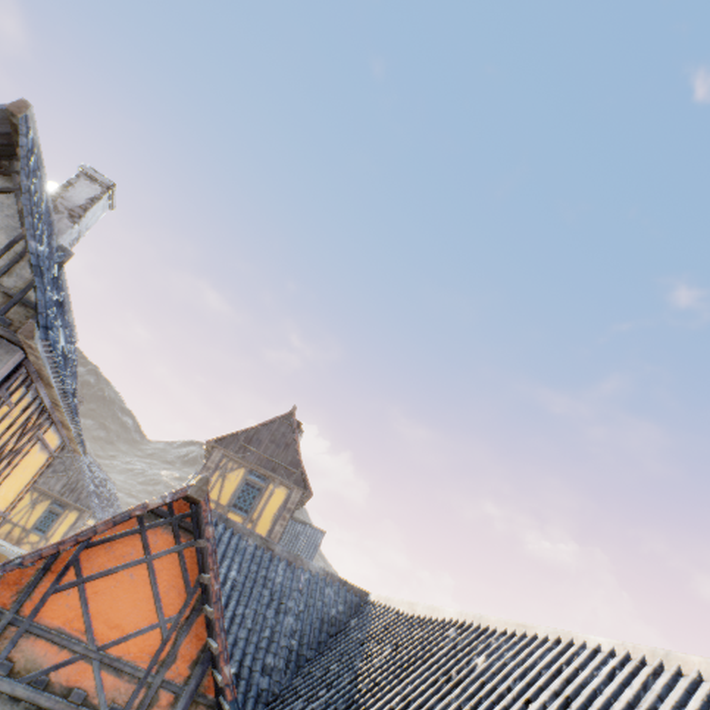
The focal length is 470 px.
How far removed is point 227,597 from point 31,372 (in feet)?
16.8

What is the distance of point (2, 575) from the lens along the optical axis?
19.5 feet

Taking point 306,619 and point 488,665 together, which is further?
point 306,619

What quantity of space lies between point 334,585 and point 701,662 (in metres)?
7.13

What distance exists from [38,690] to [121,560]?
5.16 ft

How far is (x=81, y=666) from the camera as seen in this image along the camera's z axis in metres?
5.92

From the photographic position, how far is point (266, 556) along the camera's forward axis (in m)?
9.51

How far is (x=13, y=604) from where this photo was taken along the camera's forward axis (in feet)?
19.2

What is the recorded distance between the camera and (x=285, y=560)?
9663 mm

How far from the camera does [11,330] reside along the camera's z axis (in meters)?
7.62

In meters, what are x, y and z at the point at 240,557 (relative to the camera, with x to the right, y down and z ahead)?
(-2.18, 3.96, 9.05)

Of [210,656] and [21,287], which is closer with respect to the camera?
[210,656]

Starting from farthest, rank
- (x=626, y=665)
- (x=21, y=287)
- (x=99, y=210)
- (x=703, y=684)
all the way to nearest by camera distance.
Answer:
(x=99, y=210), (x=21, y=287), (x=626, y=665), (x=703, y=684)

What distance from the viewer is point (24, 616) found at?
5.88 meters

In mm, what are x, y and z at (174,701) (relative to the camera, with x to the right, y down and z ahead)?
(-2373, 4621, 6161)

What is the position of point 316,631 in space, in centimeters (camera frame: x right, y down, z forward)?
(-69, 525, 869)

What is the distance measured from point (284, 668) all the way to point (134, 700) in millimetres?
2613

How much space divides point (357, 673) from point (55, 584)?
4.39 m

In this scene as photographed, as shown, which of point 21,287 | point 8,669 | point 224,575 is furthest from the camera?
point 224,575

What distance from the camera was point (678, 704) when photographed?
3.88m

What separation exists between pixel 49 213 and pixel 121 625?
26.0ft

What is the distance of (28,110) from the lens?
781 centimetres

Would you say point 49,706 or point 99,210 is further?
point 99,210
